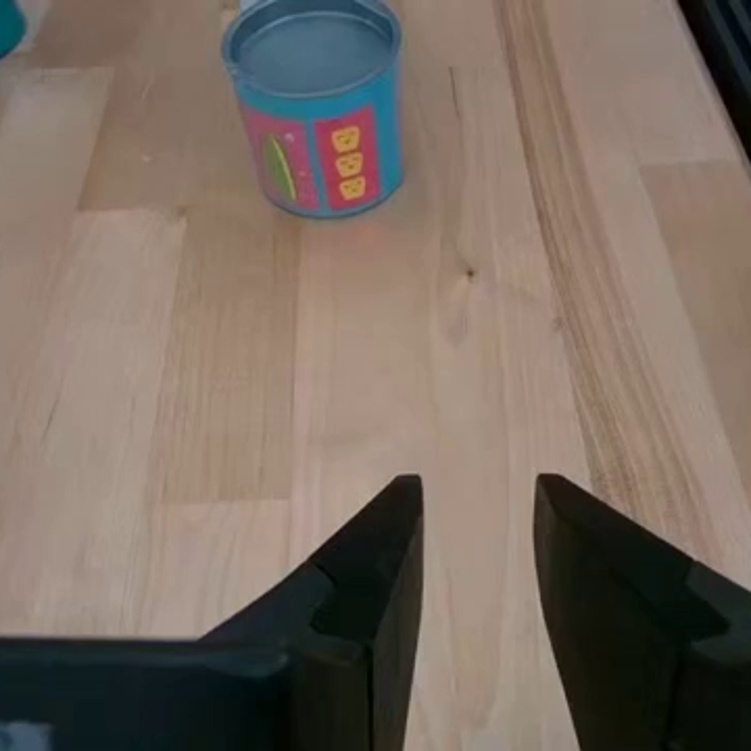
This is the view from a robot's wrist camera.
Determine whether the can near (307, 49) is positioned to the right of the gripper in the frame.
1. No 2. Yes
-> 1
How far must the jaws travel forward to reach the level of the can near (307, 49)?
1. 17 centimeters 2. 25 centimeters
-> 1
